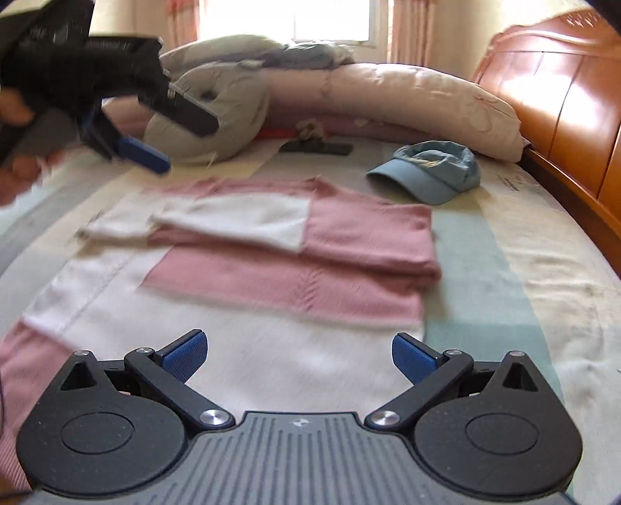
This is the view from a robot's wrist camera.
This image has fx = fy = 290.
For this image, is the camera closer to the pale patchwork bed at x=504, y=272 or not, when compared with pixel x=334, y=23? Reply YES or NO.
YES.
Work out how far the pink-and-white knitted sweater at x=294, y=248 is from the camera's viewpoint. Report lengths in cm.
About 30.3cm from the camera.
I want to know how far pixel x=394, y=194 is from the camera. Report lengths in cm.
Its depth is about 44.4cm.
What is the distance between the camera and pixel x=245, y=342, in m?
Close to 0.226m.
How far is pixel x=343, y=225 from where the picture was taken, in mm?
Depth: 341mm.
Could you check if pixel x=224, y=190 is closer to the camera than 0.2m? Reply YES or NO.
NO.
